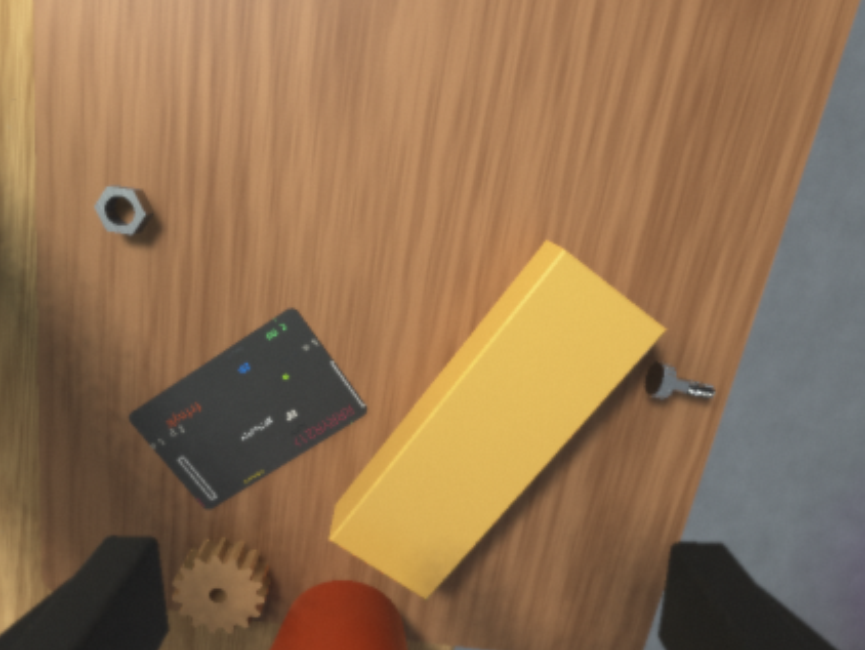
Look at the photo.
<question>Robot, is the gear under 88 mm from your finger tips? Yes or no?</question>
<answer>no</answer>
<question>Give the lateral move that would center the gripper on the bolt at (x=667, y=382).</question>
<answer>98 mm to the right</answer>
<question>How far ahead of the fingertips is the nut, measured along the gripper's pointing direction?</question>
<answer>149 mm</answer>
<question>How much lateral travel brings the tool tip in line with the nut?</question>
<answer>112 mm to the left</answer>
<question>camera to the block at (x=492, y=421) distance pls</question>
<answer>218 mm</answer>
